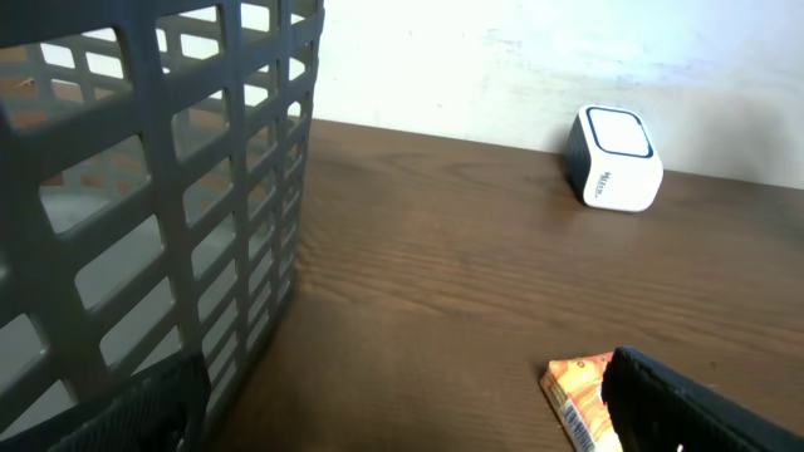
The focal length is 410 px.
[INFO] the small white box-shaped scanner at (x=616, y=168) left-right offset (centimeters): 24 right
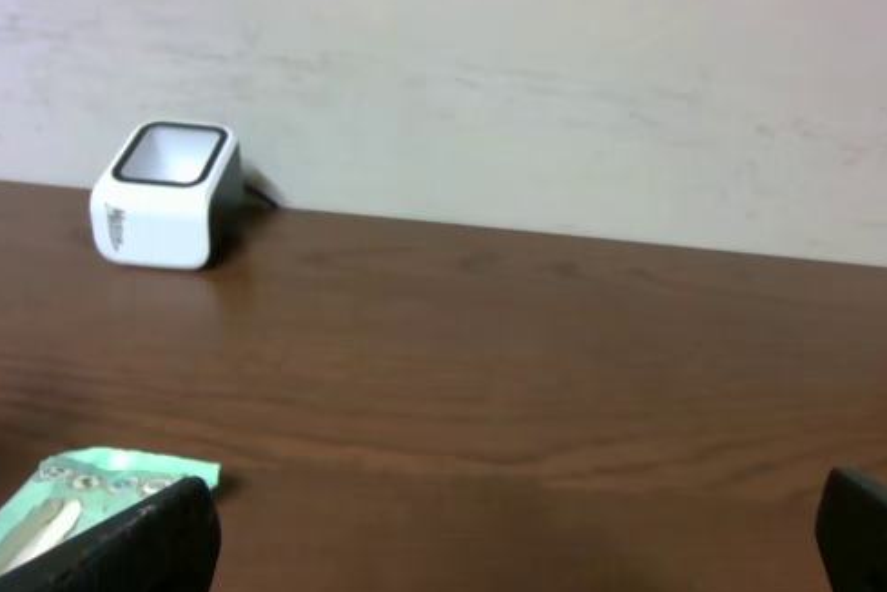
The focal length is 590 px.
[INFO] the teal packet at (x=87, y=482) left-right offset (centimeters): 19 left
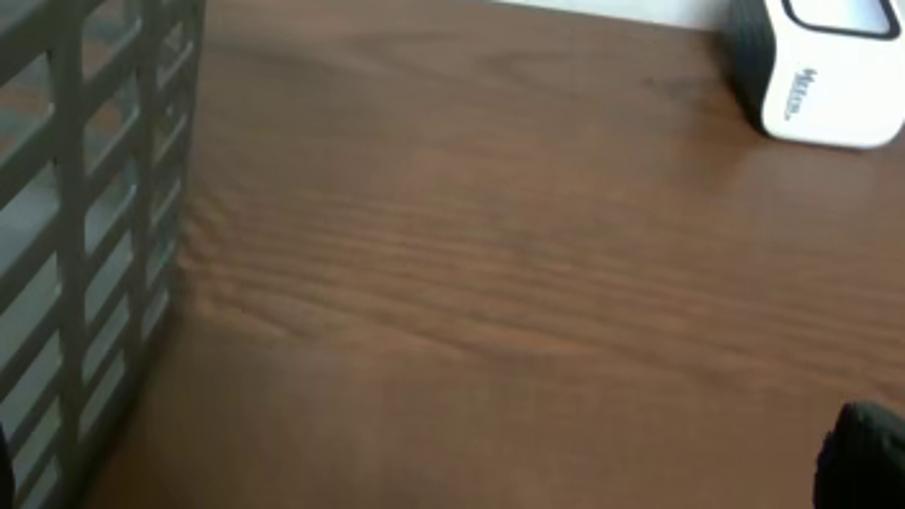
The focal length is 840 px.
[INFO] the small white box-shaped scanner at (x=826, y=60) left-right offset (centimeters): 23 right
